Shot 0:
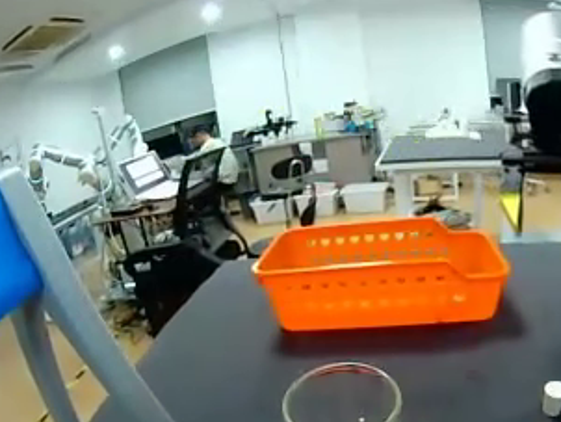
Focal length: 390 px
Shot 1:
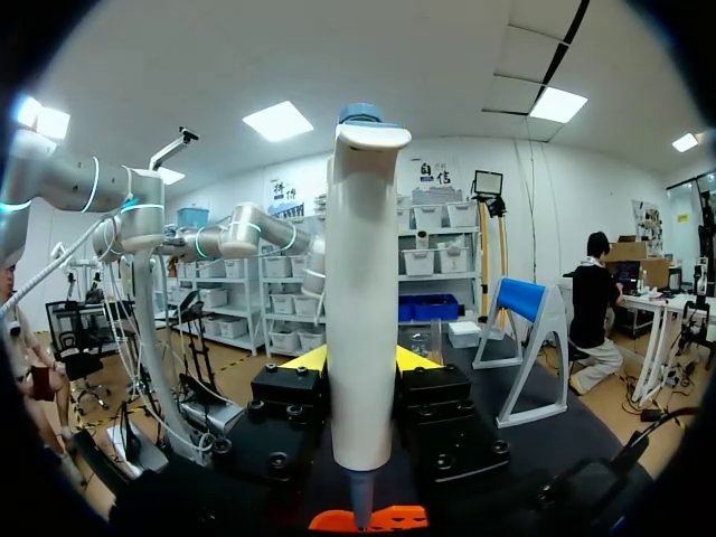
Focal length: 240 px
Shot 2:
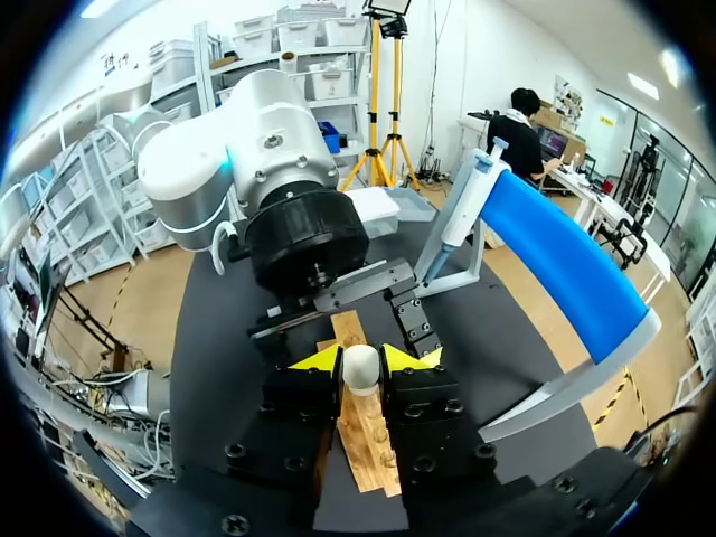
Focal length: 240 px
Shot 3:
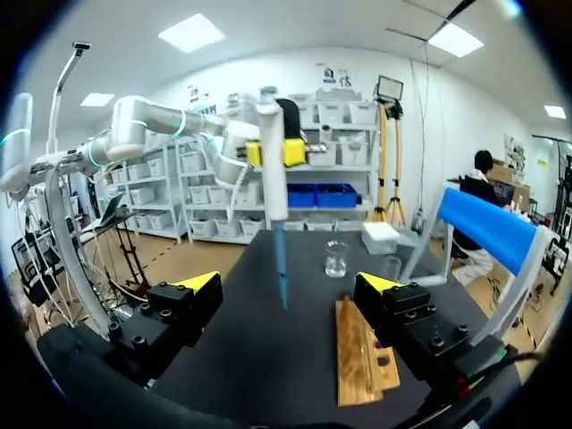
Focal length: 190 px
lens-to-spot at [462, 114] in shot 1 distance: 2.1 m
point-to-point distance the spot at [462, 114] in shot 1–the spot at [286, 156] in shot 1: 2.4 m
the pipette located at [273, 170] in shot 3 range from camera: 0.2 m
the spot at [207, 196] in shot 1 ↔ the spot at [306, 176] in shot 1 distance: 2.2 m
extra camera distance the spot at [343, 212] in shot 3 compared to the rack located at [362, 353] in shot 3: 2.1 m
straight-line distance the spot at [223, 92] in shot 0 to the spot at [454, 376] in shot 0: 5.6 m
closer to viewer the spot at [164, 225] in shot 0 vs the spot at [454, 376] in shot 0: the spot at [454, 376] in shot 0
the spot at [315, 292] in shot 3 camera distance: 0.4 m
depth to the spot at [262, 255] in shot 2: 0.1 m
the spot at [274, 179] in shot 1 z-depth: 3.1 m
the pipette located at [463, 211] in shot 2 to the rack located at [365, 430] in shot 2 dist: 0.3 m
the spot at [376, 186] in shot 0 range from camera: 3.7 m
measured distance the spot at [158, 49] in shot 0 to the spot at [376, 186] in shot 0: 4.0 m
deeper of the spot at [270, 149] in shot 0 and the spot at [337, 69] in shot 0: the spot at [337, 69] in shot 0
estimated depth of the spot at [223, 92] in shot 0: 5.5 m
